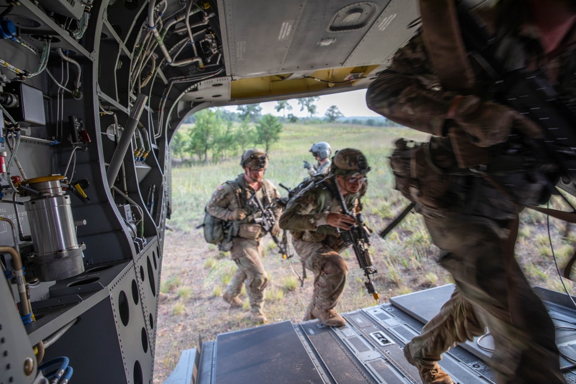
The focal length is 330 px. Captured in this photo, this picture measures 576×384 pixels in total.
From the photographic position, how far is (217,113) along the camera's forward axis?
21.0 metres

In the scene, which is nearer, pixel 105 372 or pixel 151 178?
pixel 105 372

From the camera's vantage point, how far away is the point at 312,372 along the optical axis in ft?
9.71

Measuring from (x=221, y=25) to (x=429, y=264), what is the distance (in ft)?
22.7

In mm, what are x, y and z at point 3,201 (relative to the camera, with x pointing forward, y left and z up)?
(1441, 1253, -42)

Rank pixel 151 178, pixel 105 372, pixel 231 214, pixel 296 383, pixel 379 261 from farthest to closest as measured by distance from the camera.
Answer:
pixel 379 261 > pixel 231 214 > pixel 151 178 > pixel 296 383 > pixel 105 372

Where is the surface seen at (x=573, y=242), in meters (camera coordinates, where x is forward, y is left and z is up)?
(2.60, -2.27, -0.40)

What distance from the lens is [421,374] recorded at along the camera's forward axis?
8.28ft

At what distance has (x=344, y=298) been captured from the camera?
21.8ft

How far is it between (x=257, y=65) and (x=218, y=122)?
15.9m

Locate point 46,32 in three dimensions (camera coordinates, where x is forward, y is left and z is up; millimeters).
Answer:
(1653, 1222, 807)

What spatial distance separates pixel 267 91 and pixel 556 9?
14.9 ft

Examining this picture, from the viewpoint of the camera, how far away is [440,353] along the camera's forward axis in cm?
242

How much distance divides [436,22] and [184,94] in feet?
12.5

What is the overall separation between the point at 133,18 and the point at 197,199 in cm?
1219

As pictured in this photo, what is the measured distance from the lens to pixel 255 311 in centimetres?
565

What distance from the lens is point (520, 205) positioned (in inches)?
65.1

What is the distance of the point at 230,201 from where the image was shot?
5.56 metres

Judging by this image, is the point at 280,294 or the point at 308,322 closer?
the point at 308,322

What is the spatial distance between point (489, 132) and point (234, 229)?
14.9 ft

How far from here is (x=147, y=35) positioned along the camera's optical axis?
2.93 m

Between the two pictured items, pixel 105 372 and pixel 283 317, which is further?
pixel 283 317

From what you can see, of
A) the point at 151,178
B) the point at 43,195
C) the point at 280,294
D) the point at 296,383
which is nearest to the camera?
the point at 43,195
